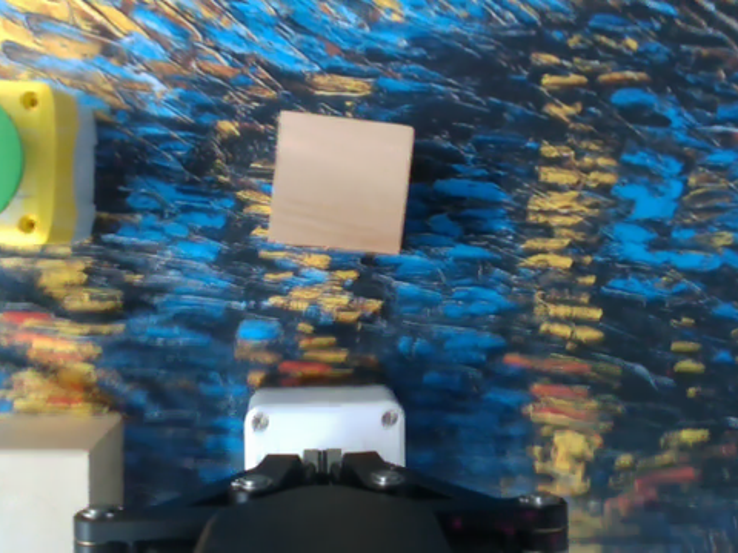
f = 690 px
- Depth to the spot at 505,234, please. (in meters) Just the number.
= 0.377
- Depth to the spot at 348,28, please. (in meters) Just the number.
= 0.361
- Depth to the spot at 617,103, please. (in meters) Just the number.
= 0.378
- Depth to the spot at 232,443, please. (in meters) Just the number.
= 0.370
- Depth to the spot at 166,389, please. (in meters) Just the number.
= 0.364
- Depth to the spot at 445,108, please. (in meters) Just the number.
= 0.369
